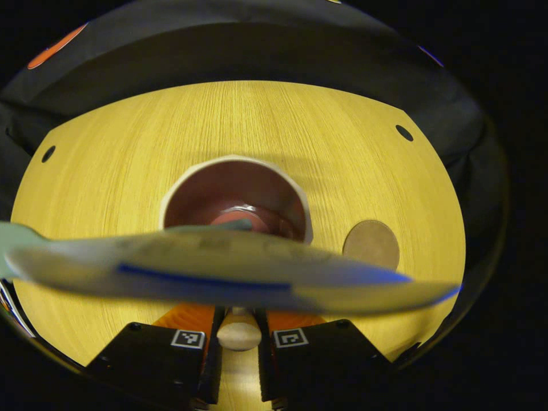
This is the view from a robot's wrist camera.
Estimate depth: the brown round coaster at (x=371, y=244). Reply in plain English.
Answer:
The brown round coaster at (x=371, y=244) has a depth from the camera of 20.9 cm.
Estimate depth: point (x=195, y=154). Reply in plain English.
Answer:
Point (x=195, y=154) has a depth from the camera of 22.2 cm.
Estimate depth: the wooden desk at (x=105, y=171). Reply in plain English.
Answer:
The wooden desk at (x=105, y=171) has a depth from the camera of 18.8 cm.
